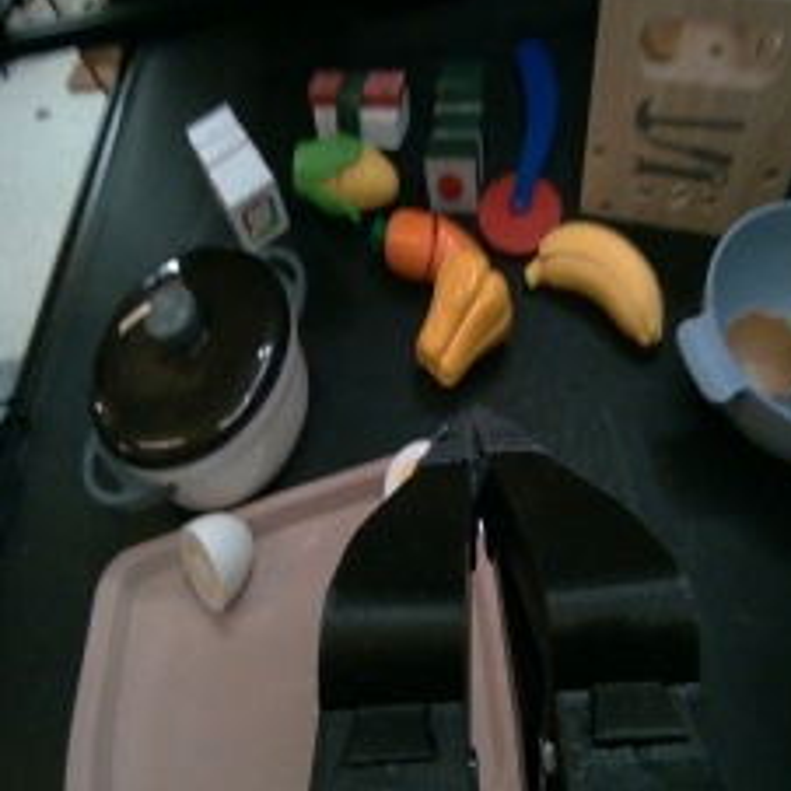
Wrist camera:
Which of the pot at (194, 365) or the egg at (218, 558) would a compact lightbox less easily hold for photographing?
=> The pot.
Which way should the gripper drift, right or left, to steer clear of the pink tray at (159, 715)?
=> Right.
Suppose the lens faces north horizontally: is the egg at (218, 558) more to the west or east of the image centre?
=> West.
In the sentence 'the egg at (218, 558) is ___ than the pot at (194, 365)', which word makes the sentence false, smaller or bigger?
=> Bigger.
